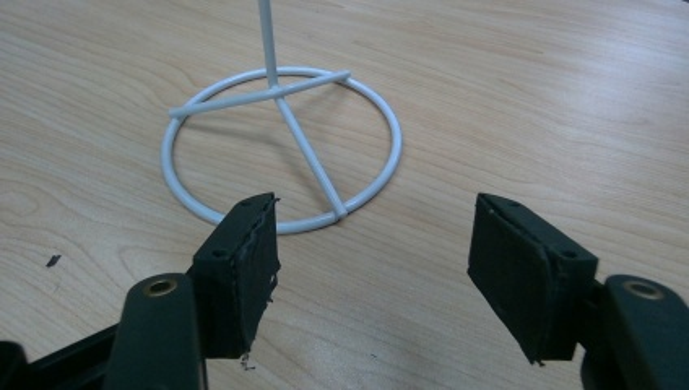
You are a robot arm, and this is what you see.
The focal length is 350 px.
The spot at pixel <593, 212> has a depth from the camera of eighteen centimetres.
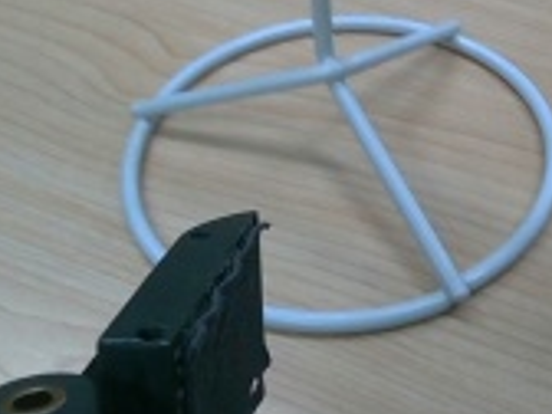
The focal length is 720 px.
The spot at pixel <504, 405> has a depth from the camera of sixteen centimetres.
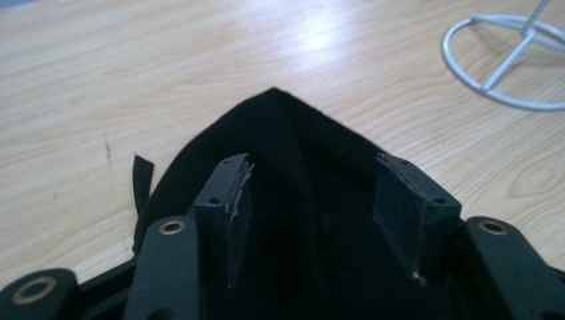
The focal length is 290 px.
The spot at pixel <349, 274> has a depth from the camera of eighteen centimetres.
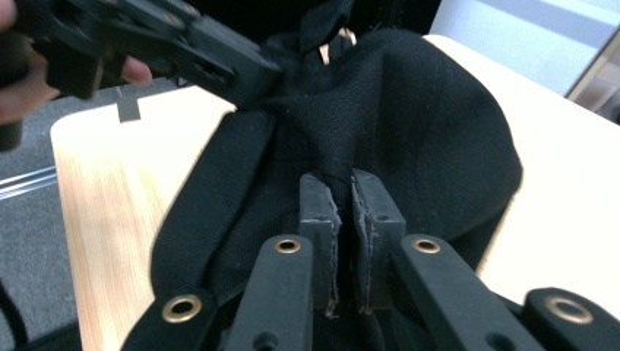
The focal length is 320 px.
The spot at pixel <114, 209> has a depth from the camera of twenty-five centimetres.
